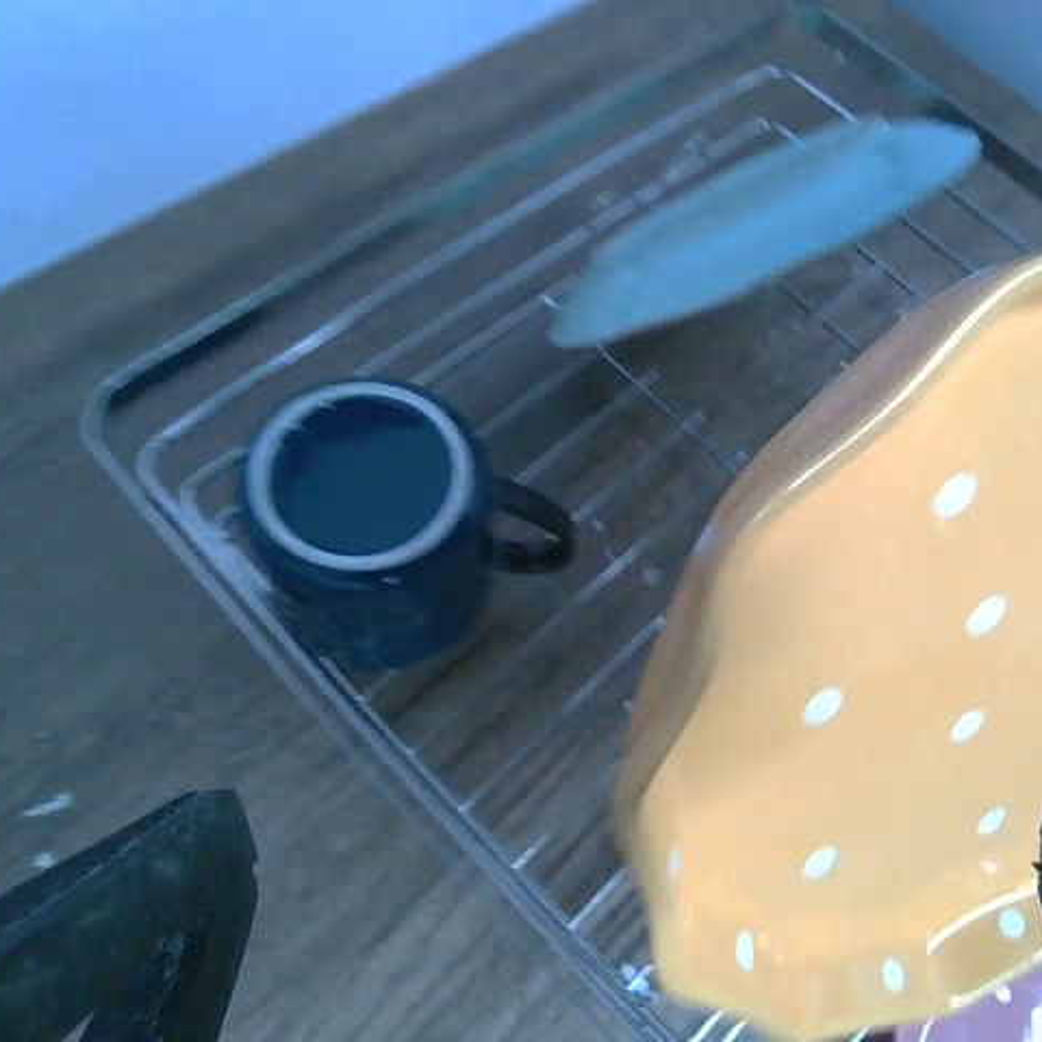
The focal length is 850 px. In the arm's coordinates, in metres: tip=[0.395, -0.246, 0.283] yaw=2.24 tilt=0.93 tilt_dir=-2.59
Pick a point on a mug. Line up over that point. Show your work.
Mug: pixel (374, 498)
Going straight down, the gripper lands at: (542, 938)
Gap right in the picture ≈ -0.066 m
Gap up in the picture ≈ 0.128 m
Picture right, in the arm's axes = (cos(yaw), sin(yaw)) = (cos(2.24), sin(2.24)) = (-0.620, 0.784)
Picture up, in the arm's axes = (-sin(yaw), cos(yaw)) = (-0.784, -0.620)
Move = gap right × picture right + gap up × picture up = -0.066 × (-0.620, 0.784) + 0.128 × (-0.784, -0.620) = (-0.059, -0.131) m
Target = tip + move = (0.395, -0.246) + (-0.059, -0.131) = (0.336, -0.377) m
Distance to move = √((-0.059)² + (-0.131)²) = 0.144 m
Lined up before the move (within 0.02 m)? 0.144 ≥ 0.02, so no
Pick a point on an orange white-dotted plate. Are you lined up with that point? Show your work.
Orange white-dotted plate: pixel (938, 613)
Going straight down, the gripper lands at: (542, 938)
Gap right in the picture ≈ 0.062 m
Gap up in the picture ≈ 0.046 m
Picture right, in the arm's axes = (cos(yaw), sin(yaw)) = (cos(2.24), sin(2.24)) = (-0.620, 0.784)
Picture up, in the arm's axes = (-sin(yaw), cos(yaw)) = (-0.784, -0.620)
Move = gap right × picture right + gap up × picture up = 0.062 × (-0.620, 0.784) + 0.046 × (-0.784, -0.620) = (-0.075, 0.020) m
Target = tip + move = (0.395, -0.246) + (-0.075, 0.020) = (0.320, -0.226) m
Distance to move = √((-0.075)² + 0.020²) = 0.078 m
Lined up (within 0.02 m)? 0.078 ≥ 0.02, so no
